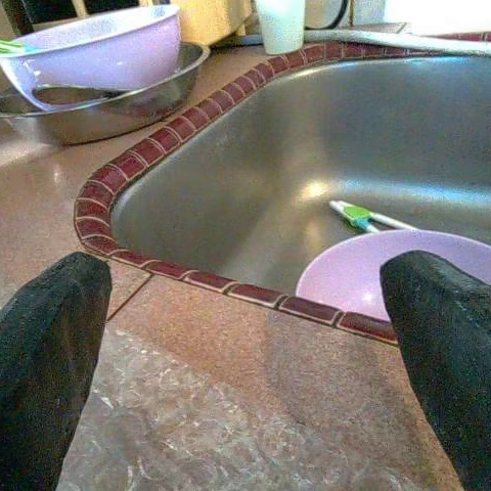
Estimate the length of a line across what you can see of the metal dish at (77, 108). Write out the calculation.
True span ≈ 13.5 cm
Edges: (12, 126), (197, 76)
Apparent span = √((197 − 12)² + (126 − 76)²) = 192 px
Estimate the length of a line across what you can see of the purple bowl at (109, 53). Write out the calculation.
True span ≈ 12.3 cm
Edges: (7, 76), (179, 38)
Apparent span = √((179 − 7)² + (76 − 38)²) = 176 px
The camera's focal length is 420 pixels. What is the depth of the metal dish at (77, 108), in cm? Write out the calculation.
Distance = focal length × true span / apparent span = 420 × 13.5 / 192 = 29.5 cm
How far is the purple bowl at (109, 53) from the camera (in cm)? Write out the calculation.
Distance = focal length × true span / apparent span = 420 × 12.3 / 176 = 29.4 cm
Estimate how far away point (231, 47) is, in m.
0.451
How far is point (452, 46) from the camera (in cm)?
33.1
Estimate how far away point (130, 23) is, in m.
0.361
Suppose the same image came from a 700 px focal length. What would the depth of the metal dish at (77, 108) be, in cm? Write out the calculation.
Distance = focal length × true span / apparent span = 700 × 13.5 / 192 = 49.2 cm
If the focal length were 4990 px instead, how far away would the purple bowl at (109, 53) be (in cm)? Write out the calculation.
Distance = focal length × true span / apparent span = 4990 × 12.3 / 176 = 348.7 cm
